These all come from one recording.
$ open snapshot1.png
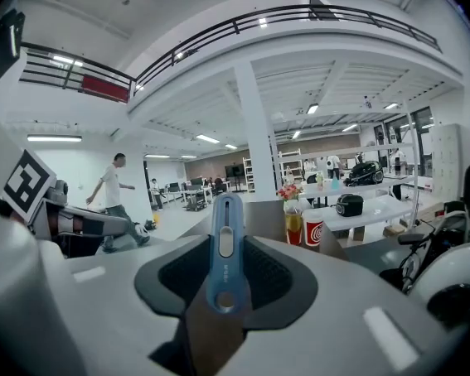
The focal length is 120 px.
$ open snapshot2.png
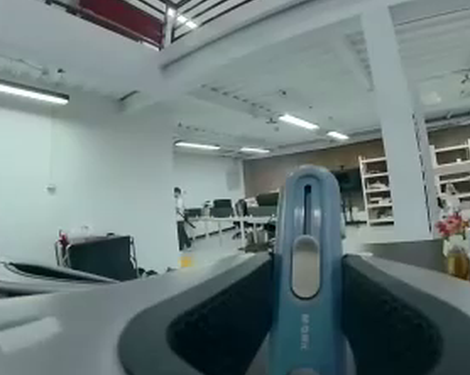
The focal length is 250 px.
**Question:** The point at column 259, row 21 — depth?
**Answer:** 1.85 m.

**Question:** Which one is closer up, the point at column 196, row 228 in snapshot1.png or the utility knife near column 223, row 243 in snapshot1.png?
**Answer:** The utility knife near column 223, row 243 in snapshot1.png.

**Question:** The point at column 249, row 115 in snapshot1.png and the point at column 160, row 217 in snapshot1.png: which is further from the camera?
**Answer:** The point at column 160, row 217 in snapshot1.png.

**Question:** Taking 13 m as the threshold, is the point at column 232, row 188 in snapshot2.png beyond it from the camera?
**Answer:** No.

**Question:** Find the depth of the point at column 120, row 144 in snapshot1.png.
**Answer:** 2.52 m.

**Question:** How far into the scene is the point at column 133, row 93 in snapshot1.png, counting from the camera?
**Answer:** 1.84 m.

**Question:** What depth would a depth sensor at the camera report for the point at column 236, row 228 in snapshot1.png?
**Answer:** 0.11 m.

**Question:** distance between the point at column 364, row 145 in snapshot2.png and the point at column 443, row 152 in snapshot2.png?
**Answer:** 1.73 m.

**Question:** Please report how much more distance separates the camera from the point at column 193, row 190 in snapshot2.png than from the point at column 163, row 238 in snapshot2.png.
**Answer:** 1.62 m.

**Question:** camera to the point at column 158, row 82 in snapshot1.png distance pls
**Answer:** 1.29 m.

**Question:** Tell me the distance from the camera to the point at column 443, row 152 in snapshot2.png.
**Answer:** 4.00 m.

